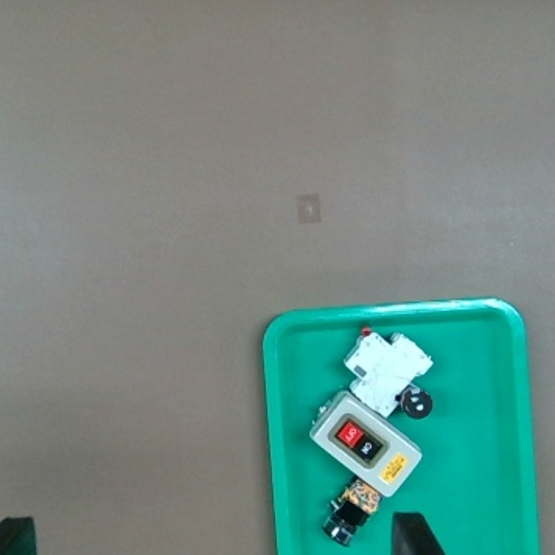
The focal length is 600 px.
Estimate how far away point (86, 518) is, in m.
0.64
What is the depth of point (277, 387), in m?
0.61
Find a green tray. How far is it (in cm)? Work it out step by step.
Location: (473, 485)
Edge pixels: (273, 475), (532, 458)
Apparent span = √((532 − 273)² + (475 − 458)²) = 260 px
Physical span ≈ 26.4 cm
Depth = focal length × physical span ÷ apparent span = 600 × 26.4 ÷ 260 = 60.9 cm
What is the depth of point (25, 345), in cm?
63.8
